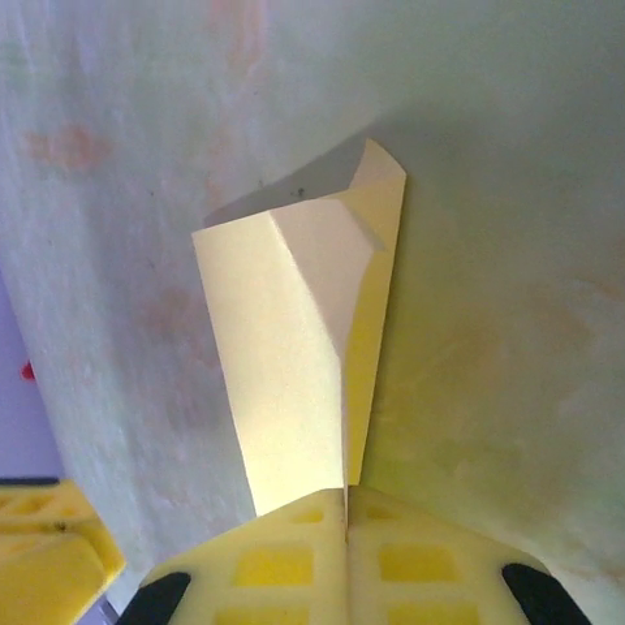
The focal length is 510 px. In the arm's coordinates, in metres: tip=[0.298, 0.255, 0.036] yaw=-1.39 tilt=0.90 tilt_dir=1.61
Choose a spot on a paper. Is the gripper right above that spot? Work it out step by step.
Paper: pixel (296, 276)
Spot straight below the gripper: (429, 463)
Error right in the picture ≈ -0.037 m
Error up in the picture ≈ 0.035 m
Picture right, in the arm's axes = (cos(yaw), sin(yaw)) = (cos(-1.39), sin(-1.39)) = (0.180, -0.984)
Picture up, in the arm's axes = (-sin(yaw), cos(yaw)) = (0.984, 0.180)
Move = error right × picture right + error up × picture up = -0.037 × (0.180, -0.984) + 0.035 × (0.984, 0.180) = (0.028, 0.043) m
Target = tip + move = (0.298, 0.255) + (0.028, 0.043) = (0.326, 0.298) m
Length of the move = √(0.028² + 0.043²) = 0.051 m
Lined up (within 0.02 m)? 0.051 ≥ 0.02, so no
